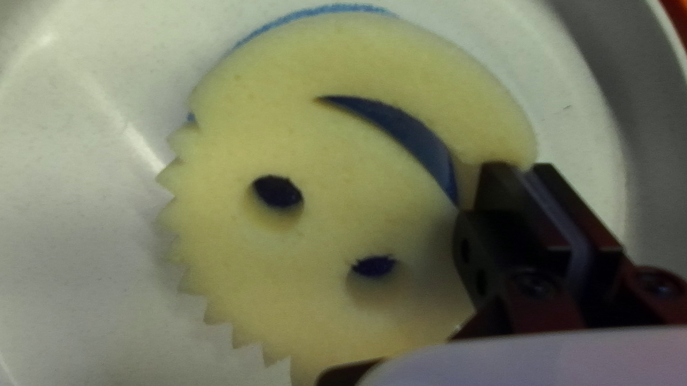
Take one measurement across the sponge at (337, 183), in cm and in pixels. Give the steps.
True size ~ 10.2 cm
Edges: (265, 359), (405, 21)
Size in the image = sqrt((405 - 265)**2 + (359 - 21)**2) = 366 px
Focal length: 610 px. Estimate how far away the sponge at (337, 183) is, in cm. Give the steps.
Depth = focal length * true size / size in the image = 610 * 10.2 / 366 = 17.0 cm
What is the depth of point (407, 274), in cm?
16.7
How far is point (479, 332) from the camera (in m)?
0.107
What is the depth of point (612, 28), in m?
0.176
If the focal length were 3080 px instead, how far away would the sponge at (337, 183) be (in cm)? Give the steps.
Depth = focal length * true size / size in the image = 3080 * 10.2 / 366 = 85.8 cm
